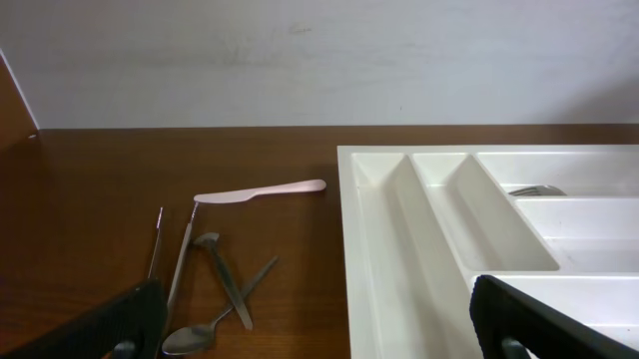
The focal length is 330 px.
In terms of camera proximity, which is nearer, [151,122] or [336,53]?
[336,53]

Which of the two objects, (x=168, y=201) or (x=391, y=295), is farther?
(x=168, y=201)

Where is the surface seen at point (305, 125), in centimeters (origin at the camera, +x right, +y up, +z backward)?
(-3.2, 10.8, -63.6)

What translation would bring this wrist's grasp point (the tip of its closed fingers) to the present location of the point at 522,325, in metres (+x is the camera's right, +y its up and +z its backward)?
(0.047, 0.001, 0.022)

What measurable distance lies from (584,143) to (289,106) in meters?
0.521

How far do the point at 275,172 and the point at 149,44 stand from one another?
1.095 feet

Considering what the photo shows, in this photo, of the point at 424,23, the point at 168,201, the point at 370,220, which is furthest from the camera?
the point at 424,23

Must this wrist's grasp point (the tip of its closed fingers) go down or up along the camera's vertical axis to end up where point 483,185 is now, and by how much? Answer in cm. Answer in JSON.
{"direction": "up", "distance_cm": 2.7}

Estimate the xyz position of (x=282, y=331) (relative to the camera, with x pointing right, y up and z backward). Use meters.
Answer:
(-0.032, -0.125, -0.267)

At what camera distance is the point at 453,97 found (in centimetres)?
60.2

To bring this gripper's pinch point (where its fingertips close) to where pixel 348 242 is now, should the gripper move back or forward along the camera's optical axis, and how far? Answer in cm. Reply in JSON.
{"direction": "forward", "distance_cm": 20.4}

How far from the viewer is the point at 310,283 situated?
0.309m

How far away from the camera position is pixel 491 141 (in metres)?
0.563

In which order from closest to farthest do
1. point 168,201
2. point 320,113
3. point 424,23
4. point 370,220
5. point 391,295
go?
point 391,295 → point 370,220 → point 168,201 → point 424,23 → point 320,113

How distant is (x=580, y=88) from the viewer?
0.590 m

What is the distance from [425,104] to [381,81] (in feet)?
0.316

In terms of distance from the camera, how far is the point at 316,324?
0.893 feet

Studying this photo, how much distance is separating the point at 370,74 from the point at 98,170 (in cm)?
47.8

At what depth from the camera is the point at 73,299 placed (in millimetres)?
296

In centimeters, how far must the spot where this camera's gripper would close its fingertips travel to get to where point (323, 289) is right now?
21.9

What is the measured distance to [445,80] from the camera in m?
0.586

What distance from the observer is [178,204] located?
16.45 inches

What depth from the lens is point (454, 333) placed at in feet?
0.840

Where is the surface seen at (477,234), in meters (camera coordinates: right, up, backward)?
(0.177, -0.062, -0.365)

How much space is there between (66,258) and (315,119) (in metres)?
0.438

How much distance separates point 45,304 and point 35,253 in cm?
8.7
